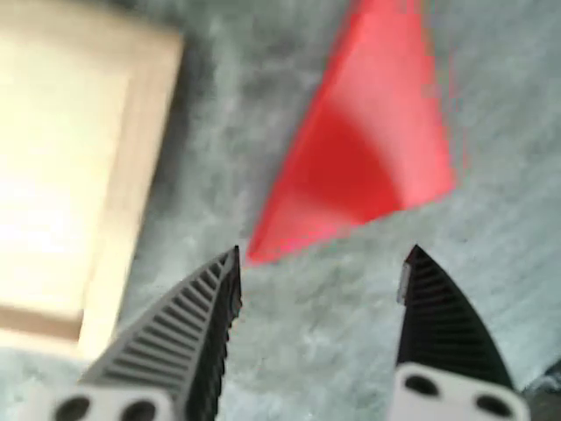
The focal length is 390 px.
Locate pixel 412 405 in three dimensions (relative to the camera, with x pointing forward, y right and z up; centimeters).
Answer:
(6.7, 2.2, -3.3)

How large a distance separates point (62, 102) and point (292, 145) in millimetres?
62

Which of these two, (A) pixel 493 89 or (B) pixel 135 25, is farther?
(A) pixel 493 89

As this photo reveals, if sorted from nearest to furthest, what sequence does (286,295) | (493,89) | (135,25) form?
(135,25), (493,89), (286,295)

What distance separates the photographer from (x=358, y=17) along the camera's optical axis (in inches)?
3.78

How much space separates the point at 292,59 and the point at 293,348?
11.6 cm

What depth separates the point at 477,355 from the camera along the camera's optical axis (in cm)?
8.0

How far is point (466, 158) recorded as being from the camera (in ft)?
0.40

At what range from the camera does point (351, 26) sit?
9.8 cm

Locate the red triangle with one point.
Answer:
[368, 149]

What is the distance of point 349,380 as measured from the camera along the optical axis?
0.18 metres

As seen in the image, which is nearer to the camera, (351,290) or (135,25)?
(135,25)

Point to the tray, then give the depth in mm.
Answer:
(88, 175), 114 mm

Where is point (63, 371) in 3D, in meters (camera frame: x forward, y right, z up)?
(0.164, -0.089, -0.066)

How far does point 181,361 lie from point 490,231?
0.11 m

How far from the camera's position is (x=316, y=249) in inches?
5.43

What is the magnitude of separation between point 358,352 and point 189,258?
8.6 cm

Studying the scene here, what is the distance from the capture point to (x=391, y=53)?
100 millimetres

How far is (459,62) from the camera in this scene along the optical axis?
106 mm
